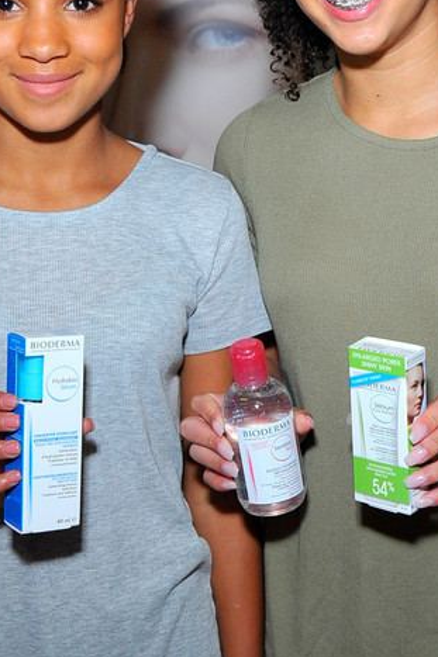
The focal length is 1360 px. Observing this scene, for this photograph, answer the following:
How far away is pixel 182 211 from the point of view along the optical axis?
4.24 ft

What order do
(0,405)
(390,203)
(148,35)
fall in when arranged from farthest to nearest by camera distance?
(148,35) → (390,203) → (0,405)

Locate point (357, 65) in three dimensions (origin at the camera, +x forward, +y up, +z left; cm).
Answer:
(138, 27, -14)

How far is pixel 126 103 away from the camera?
3.02 metres

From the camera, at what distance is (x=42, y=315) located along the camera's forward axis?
123 cm

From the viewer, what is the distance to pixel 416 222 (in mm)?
1317

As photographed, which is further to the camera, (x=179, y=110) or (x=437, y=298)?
(x=179, y=110)

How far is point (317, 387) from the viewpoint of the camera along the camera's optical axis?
4.47 feet

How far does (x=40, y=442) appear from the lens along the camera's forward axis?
113cm

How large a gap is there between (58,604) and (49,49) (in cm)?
50

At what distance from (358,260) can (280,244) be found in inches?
3.7

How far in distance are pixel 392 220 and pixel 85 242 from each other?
0.30 metres

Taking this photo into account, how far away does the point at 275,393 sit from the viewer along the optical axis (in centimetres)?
124

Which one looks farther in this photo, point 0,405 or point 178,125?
point 178,125

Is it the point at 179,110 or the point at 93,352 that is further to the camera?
the point at 179,110

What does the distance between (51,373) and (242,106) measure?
6.47 feet

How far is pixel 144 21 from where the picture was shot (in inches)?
118

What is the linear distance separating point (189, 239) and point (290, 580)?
38 centimetres

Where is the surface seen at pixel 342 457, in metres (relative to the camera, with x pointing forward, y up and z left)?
(1.36, -0.13, -0.12)

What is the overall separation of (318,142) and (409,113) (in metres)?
0.10

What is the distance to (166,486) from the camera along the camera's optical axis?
1.29m

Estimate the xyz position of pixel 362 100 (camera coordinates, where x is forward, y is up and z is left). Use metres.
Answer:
(1.38, 0.23, -0.15)

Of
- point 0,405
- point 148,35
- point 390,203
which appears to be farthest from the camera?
point 148,35
